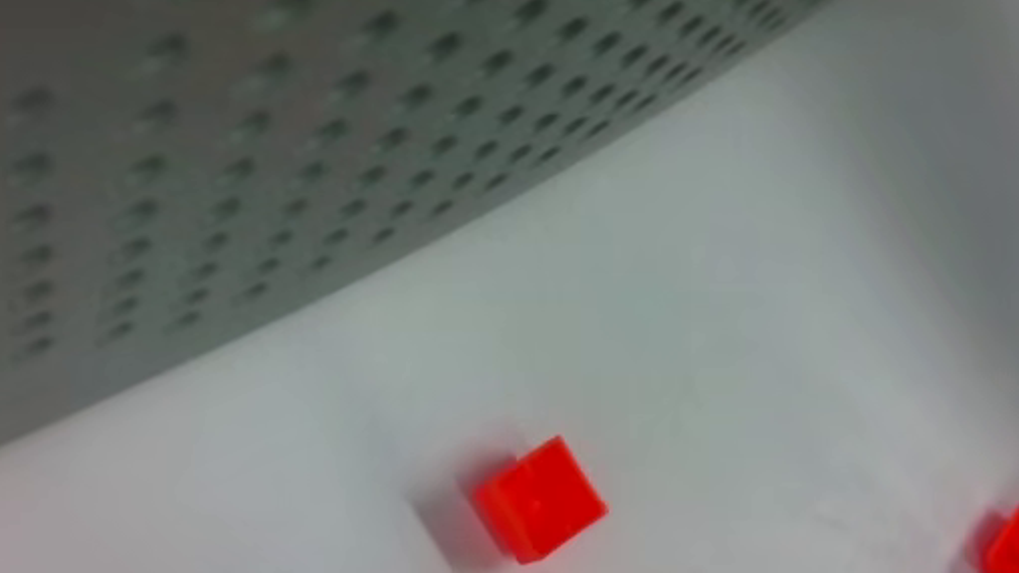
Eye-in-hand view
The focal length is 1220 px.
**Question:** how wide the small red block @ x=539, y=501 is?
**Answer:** 1.9 cm

